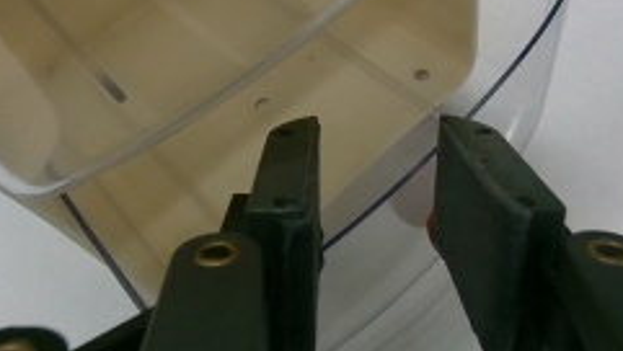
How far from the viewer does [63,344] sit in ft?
0.205

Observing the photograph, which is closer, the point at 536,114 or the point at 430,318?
the point at 430,318

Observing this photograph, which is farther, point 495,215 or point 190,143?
point 190,143

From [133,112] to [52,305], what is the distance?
7.5 centimetres

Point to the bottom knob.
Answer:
[420,197]

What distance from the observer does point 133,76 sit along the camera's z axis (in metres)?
0.228

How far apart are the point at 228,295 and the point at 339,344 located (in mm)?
119

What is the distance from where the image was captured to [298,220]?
2.98 inches

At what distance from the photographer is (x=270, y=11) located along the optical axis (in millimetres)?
230

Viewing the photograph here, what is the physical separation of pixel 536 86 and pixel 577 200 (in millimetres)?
48

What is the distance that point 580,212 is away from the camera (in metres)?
0.179

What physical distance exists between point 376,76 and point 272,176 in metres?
0.128

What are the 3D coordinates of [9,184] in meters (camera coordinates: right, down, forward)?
(-0.045, 0.001, 0.086)

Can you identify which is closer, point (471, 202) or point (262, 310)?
point (262, 310)

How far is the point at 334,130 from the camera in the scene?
0.200m

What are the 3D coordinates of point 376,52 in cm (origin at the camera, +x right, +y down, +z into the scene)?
(2.5, -4.7, 20.9)

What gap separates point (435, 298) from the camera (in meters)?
0.177

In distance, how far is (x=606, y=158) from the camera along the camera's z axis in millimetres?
186
